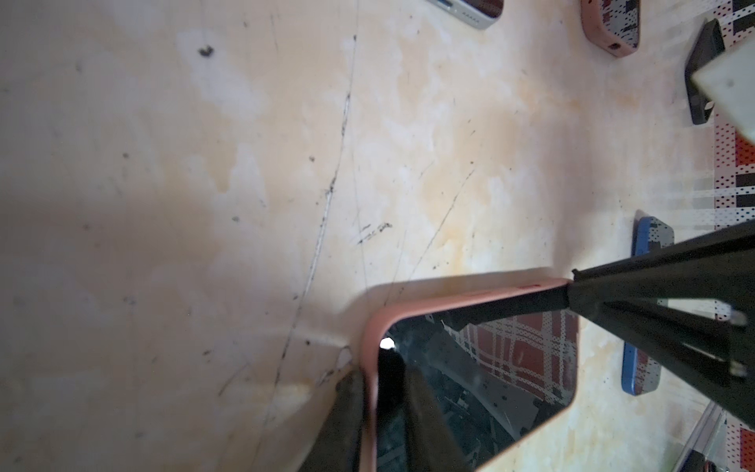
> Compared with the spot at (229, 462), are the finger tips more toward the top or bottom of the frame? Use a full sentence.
The finger tips are nearer the top of the frame than the spot at (229, 462).
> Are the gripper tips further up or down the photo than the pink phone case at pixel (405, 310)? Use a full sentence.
The gripper tips are further down in the photo.
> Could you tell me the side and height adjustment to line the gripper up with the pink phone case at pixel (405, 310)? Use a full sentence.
In its own frame, the gripper should go toward the pink phone case at pixel (405, 310) by 1.0 cm to the right and 1.7 cm up.
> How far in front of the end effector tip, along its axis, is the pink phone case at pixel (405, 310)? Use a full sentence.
The along-axis distance from the fingertips to the pink phone case at pixel (405, 310) works out to 1.8 cm.
